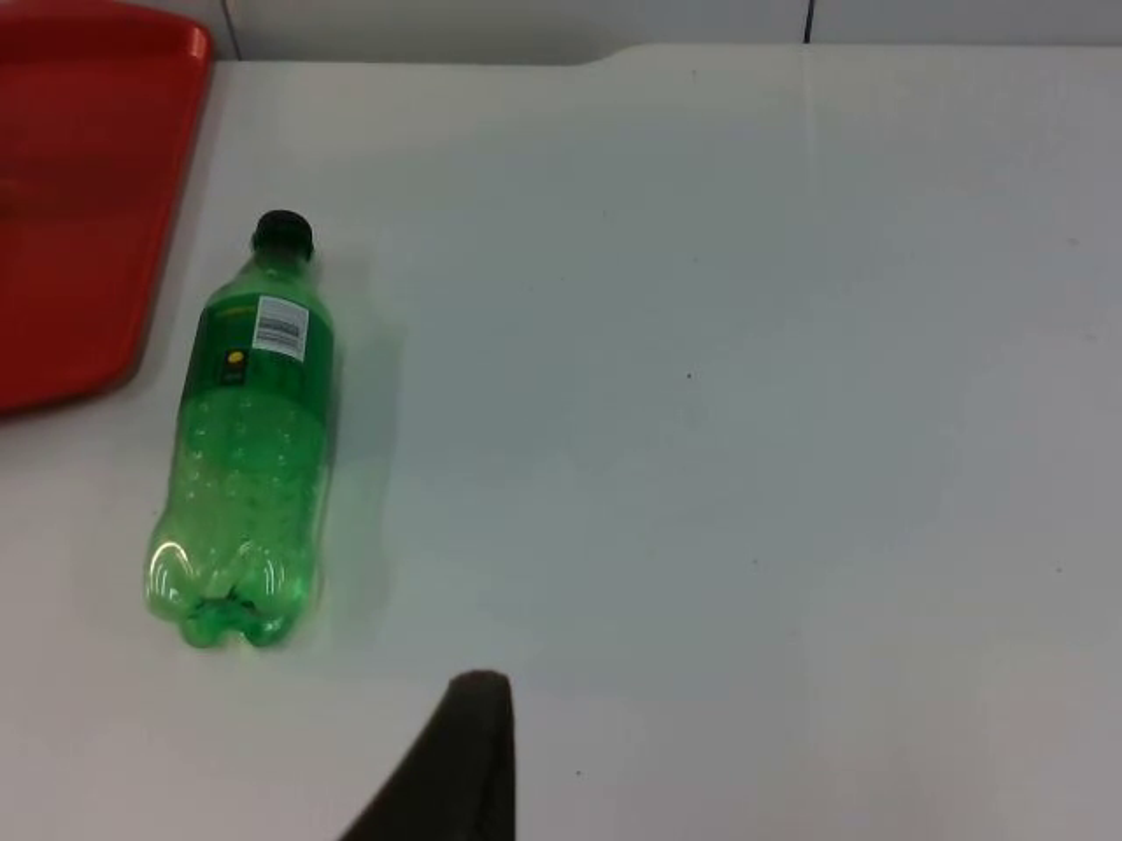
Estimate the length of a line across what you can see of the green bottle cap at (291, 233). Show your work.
Actual size ≈ 2.7 cm
Endpoints: (257, 227), (310, 237)
Size in pixels = √((310 - 257)² + (237 - 227)²) = 54 px
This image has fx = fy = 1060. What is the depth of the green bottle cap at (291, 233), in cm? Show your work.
Distance = focal length × actual size / size in pixels = 1060 × 2.7 / 54 = 53.0 cm
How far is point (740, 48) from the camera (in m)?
0.72
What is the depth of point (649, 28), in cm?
72.2
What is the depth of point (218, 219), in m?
0.63
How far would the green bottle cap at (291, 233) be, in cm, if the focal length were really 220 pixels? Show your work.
Distance = focal length × actual size / size in pixels = 220 × 2.7 / 54 = 11.0 cm
